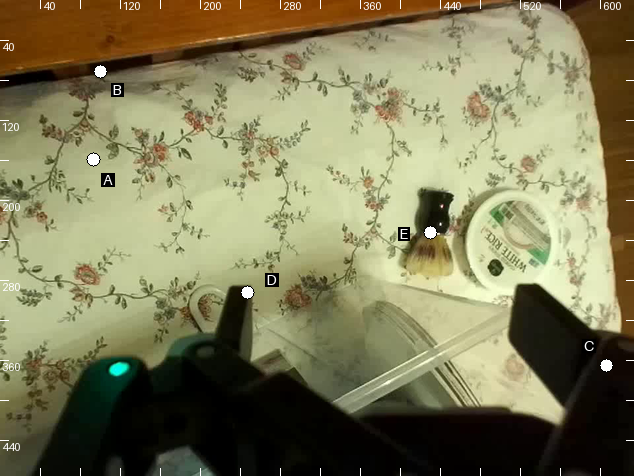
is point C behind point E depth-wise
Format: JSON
{"answer": false}
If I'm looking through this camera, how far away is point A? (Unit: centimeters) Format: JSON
{"answer_cm": 48.1}
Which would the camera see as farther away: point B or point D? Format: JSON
{"answer": "point B"}
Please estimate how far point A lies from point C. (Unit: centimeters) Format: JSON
{"answer_cm": 48.3}
